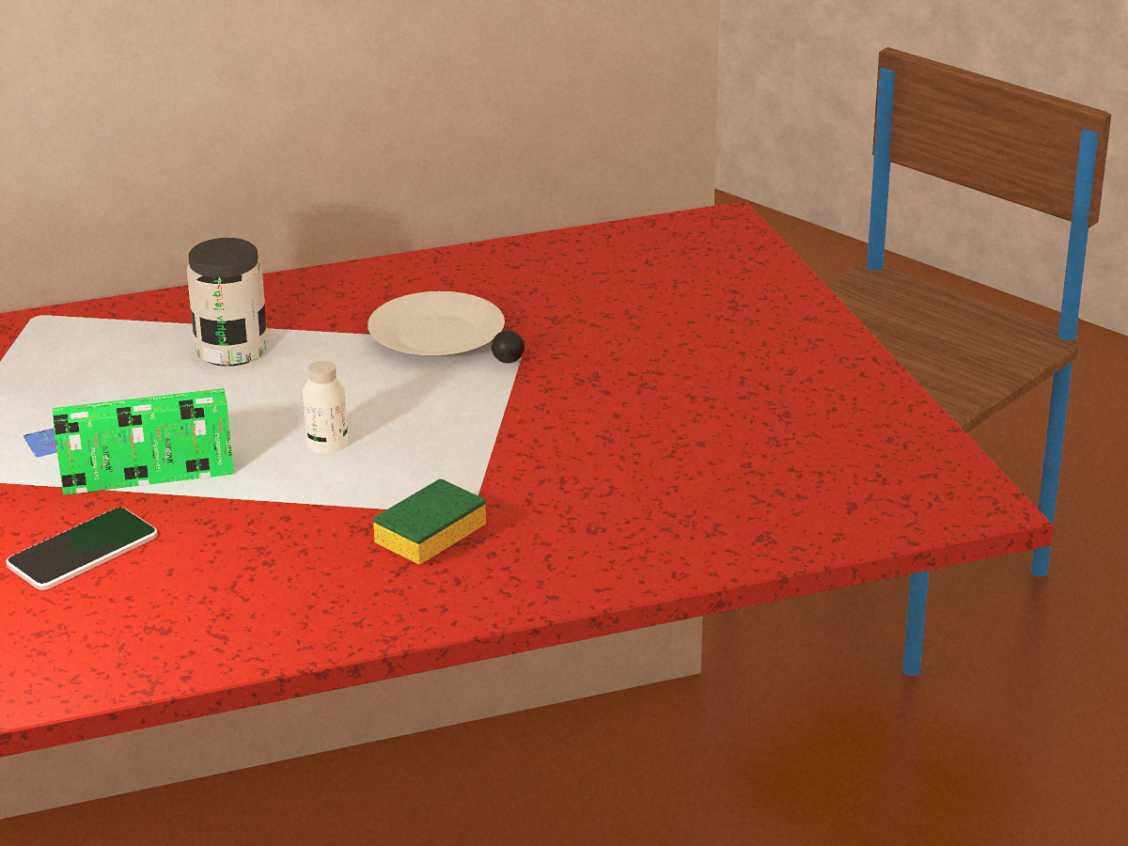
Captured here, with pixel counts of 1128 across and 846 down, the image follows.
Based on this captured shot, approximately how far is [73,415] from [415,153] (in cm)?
79.8

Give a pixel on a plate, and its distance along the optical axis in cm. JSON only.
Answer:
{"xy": [435, 322], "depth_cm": 284.3}

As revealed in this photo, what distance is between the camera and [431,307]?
286.7 cm

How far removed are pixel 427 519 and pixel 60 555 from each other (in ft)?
1.253

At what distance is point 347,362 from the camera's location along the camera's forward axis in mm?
2767

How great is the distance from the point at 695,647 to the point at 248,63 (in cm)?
125.5

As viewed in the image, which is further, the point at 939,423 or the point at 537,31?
the point at 537,31

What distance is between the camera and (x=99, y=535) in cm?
243.0

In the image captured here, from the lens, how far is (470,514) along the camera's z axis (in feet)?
7.968

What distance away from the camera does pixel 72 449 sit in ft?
8.164

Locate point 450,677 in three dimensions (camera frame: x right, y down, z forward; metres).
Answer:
(-0.175, 0.393, 3.571)

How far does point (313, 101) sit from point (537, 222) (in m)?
0.379

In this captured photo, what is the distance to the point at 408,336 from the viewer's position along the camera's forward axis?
2.815 meters

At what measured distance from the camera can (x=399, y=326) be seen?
111.58 inches

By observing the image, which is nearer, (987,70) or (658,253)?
(658,253)

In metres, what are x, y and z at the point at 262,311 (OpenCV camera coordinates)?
(-0.359, -0.133, 2.754)

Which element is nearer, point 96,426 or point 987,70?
point 96,426

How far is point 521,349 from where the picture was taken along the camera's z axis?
2745mm

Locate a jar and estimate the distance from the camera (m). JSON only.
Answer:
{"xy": [227, 302], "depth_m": 2.711}
